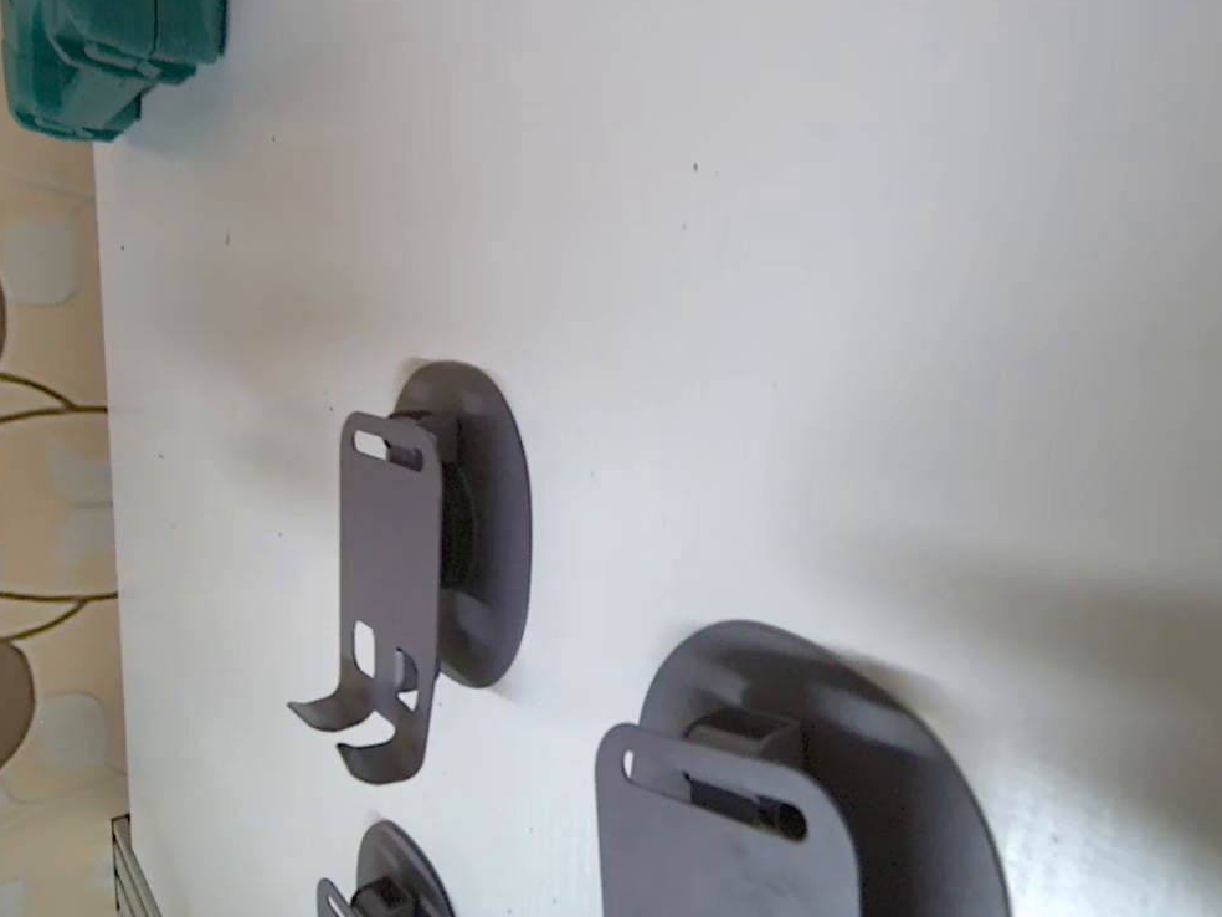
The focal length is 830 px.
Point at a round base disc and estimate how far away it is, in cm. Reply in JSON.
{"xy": [446, 385], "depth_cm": 22.1}
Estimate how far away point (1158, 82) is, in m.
0.097
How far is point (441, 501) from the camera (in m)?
0.197
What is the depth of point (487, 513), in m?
0.212
